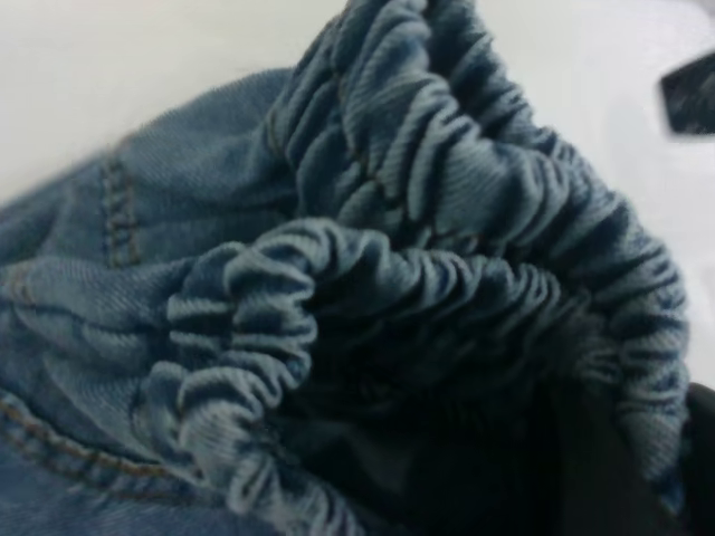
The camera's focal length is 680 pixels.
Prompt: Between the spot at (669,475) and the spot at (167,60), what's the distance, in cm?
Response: Roughly 29.1 centimetres in a straight line.

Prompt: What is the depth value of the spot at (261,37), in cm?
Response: It's 36.1 centimetres away.

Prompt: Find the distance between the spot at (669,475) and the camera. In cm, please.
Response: Roughly 10.6 centimetres from the viewpoint.

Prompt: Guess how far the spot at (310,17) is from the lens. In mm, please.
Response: About 386 millimetres.

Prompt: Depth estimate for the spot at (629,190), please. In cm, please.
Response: Roughly 46.3 centimetres from the viewpoint.

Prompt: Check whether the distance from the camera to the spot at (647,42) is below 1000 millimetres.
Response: yep

